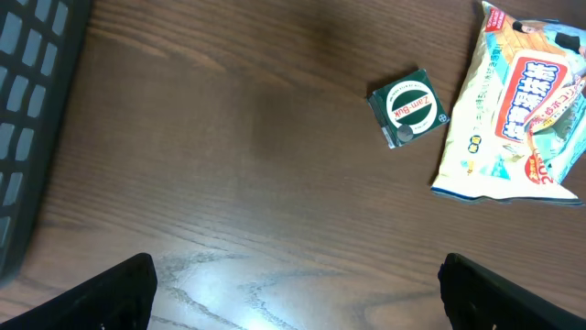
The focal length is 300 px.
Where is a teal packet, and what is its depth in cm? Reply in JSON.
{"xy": [406, 104], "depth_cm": 30.5}
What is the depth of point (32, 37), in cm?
21.6
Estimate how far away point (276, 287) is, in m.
0.30
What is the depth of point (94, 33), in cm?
29.3
